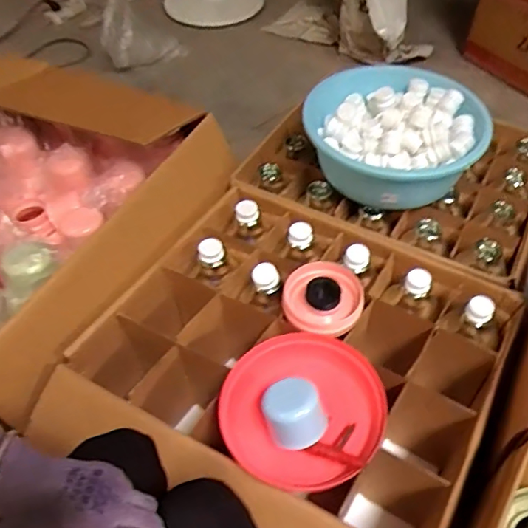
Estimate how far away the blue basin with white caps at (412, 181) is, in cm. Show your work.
Edge pixels: (304, 130), (492, 130)
True size ≈ 39.1 cm
Apparent size = 492 - 304 = 188 px
Focal length ≈ 510 px
Distance = focal length × true size / apparent size = 510 × 39.1 / 188 = 106.1 cm
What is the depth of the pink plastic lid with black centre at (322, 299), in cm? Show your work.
Edge pixels: (281, 300), (364, 300)
True size ≈ 13.9 cm
Apparent size = 364 - 281 = 83 px
Distance = focal length × true size / apparent size = 510 × 13.9 / 83 = 85.4 cm
